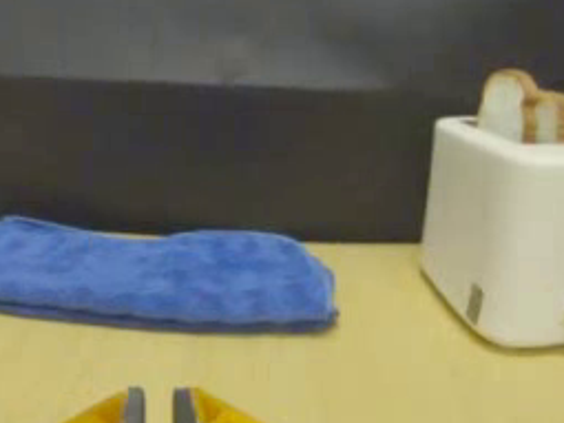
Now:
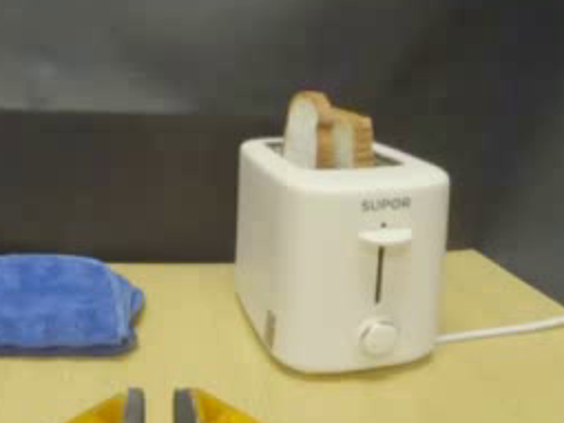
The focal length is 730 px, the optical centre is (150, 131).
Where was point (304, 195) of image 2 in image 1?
[521, 168]
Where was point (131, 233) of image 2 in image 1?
[317, 211]
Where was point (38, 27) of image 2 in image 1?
[229, 2]
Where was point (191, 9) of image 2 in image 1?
out of view
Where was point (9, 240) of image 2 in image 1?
[190, 217]
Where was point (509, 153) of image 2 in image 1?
out of view
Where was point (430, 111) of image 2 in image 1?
out of view
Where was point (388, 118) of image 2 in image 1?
out of view
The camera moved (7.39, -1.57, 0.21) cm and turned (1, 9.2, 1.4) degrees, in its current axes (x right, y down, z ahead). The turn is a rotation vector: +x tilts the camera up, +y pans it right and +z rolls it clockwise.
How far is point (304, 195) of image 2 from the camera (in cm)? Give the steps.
In image 1: (521, 168)
Lens distortion: too large to triangulate
Depth ≈ 45.9 cm
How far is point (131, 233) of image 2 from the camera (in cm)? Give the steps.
In image 1: (317, 211)
Lens distortion: too large to triangulate
Depth ≈ 75.6 cm
